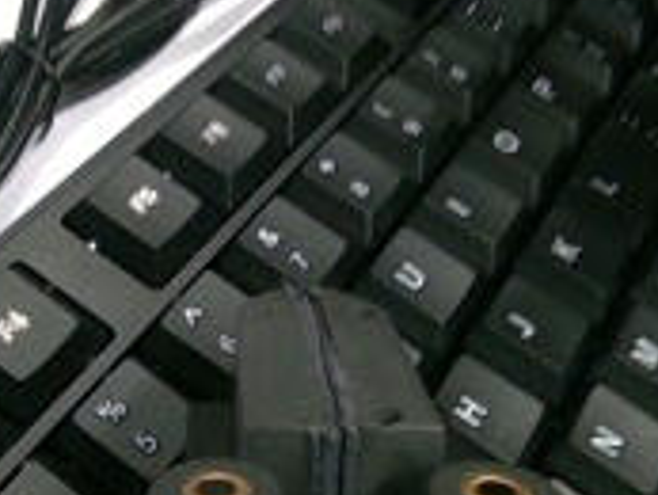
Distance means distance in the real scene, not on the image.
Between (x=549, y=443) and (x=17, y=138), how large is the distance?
10.4cm

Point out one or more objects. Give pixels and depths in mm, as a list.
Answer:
- flat black keyboard (488,207): 146 mm

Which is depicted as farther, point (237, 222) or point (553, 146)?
point (553, 146)

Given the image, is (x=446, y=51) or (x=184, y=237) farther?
(x=446, y=51)

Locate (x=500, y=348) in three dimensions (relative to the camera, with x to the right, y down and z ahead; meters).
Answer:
(0.026, 0.016, 0.130)

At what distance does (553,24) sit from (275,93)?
7.2 cm

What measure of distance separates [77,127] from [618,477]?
0.377ft

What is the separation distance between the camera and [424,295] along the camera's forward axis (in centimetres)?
13.2

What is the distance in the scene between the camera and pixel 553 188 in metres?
0.160

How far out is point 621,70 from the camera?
18.2 centimetres

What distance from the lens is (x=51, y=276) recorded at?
0.120 metres

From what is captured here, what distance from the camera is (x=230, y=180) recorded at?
13.5 centimetres

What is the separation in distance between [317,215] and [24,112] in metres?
0.058

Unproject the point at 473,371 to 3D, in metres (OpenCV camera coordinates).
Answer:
(0.021, 0.019, 0.126)

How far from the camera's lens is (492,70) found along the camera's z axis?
0.551ft

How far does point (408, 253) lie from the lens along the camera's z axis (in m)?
0.136

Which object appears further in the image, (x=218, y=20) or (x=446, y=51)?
(x=218, y=20)

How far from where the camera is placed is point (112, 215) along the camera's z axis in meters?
0.125
